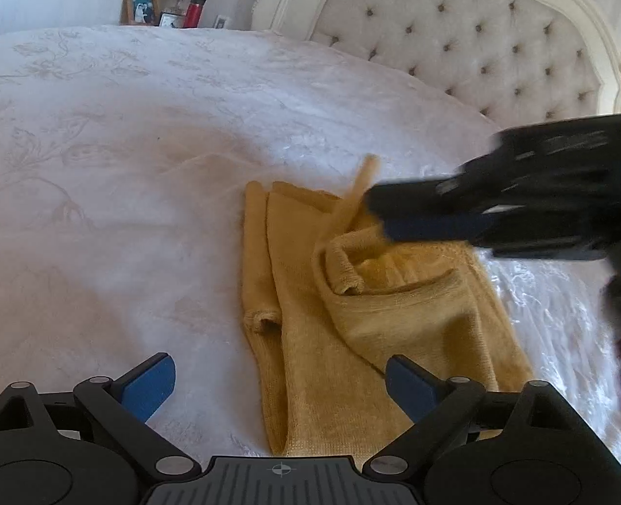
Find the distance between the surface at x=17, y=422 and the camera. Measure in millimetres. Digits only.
64
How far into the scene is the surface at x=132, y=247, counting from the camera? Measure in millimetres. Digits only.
222
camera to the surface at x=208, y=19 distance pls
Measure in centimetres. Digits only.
139.7
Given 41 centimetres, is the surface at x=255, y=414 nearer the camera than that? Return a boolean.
true
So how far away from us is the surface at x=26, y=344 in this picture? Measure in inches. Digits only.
5.4
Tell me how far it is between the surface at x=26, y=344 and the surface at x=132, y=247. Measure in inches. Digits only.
4.0
